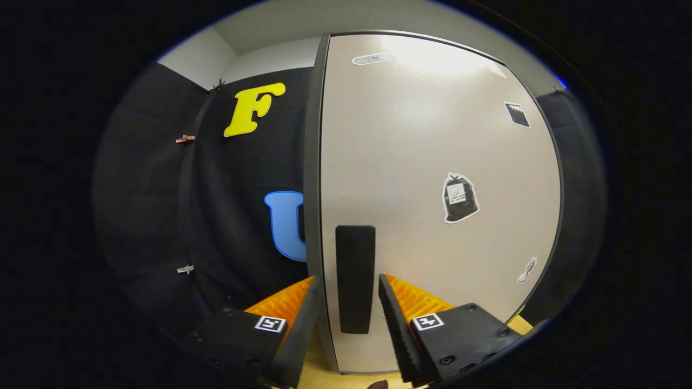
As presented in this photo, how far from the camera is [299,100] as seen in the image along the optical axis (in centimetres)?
68.2

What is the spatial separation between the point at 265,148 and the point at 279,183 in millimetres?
198

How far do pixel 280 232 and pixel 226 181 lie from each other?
0.371m

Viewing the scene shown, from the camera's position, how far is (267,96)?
0.671m

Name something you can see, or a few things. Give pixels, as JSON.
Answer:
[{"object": "shoe cabinet door", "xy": [432, 178]}, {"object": "black handle", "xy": [354, 278]}]

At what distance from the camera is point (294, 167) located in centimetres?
68.2

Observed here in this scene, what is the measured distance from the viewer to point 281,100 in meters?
0.676

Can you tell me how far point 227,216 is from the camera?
2.051 ft

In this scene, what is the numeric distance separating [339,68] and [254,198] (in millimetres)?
653

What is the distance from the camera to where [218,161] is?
64.9 cm

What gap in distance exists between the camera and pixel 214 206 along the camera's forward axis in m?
0.619

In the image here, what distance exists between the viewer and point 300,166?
26.89 inches

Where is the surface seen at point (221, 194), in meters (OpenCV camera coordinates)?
(-0.560, -0.034, 0.632)

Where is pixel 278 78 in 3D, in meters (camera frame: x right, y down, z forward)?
(-0.389, -0.766, 0.676)

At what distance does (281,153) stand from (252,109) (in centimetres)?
35.6
